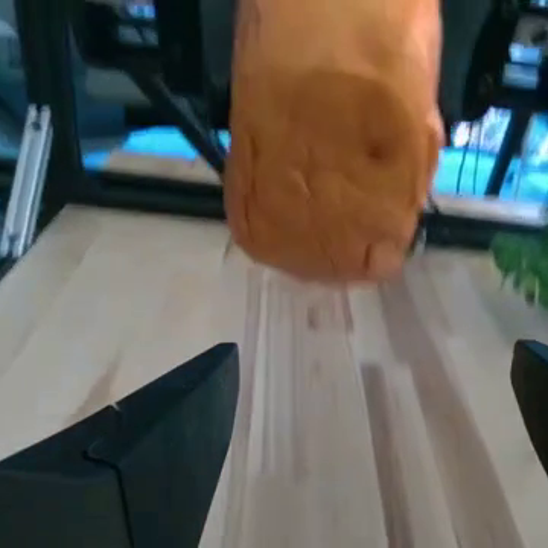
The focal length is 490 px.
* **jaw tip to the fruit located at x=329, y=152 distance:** 0.05 meters
